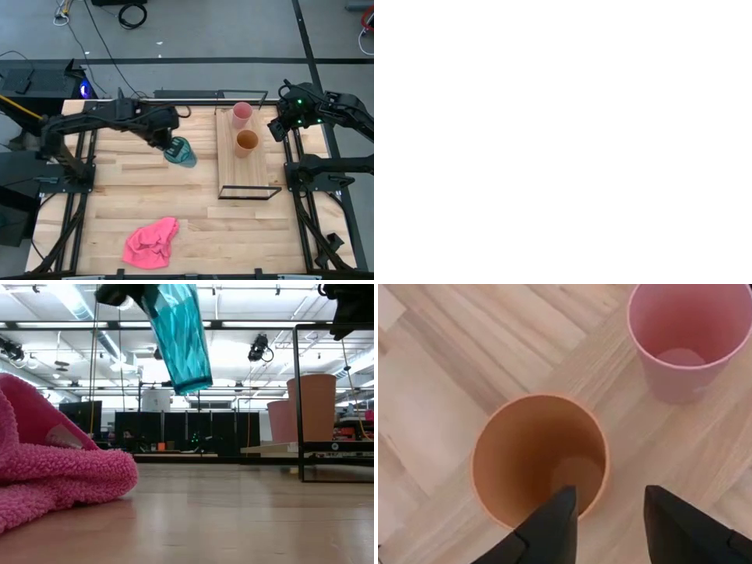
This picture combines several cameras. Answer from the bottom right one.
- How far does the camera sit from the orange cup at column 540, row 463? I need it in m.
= 0.308
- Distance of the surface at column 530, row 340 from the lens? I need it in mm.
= 433
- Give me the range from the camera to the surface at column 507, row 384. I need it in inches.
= 16.7
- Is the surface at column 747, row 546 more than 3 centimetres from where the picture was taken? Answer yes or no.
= Yes
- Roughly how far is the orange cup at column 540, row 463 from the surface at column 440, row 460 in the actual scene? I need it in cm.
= 16.2
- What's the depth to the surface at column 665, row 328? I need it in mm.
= 310
